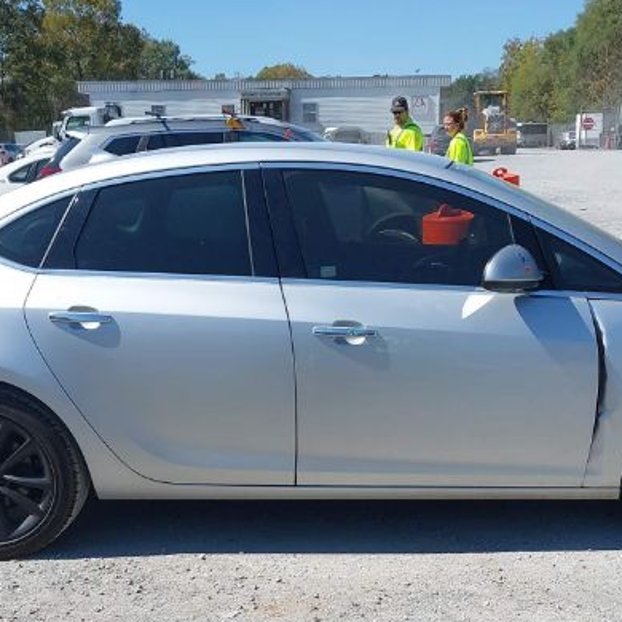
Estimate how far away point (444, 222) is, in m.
4.441
